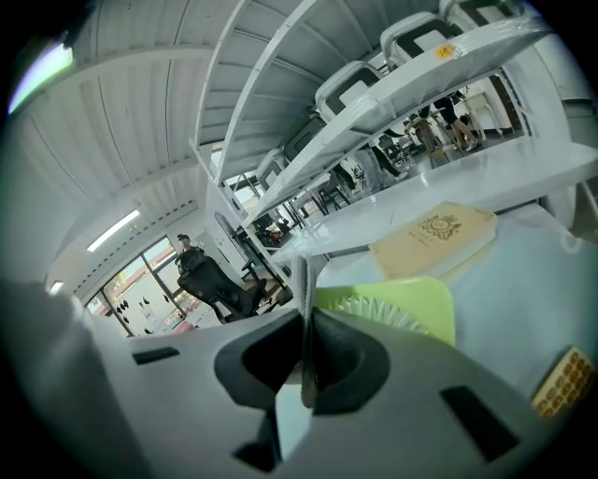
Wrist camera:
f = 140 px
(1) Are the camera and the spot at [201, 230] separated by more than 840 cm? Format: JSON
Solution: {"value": false}
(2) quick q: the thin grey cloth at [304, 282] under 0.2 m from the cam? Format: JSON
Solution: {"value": true}
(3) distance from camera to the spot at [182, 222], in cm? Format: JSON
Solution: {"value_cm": 318.5}
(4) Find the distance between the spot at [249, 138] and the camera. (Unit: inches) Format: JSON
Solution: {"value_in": 31.0}
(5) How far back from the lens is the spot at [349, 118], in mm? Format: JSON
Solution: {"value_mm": 320}
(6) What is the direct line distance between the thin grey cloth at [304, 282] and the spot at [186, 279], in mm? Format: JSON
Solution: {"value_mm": 1295}
